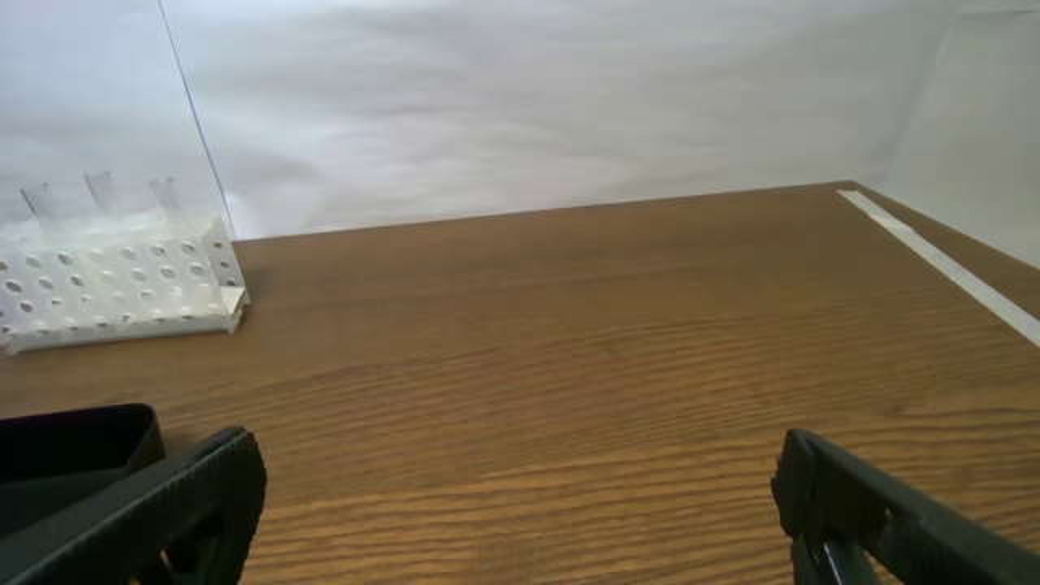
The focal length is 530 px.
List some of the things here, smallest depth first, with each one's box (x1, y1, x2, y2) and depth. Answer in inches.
black plastic bin: [0, 405, 164, 540]; 12.2 in
white perforated rack: [0, 202, 249, 354]; 16.2 in

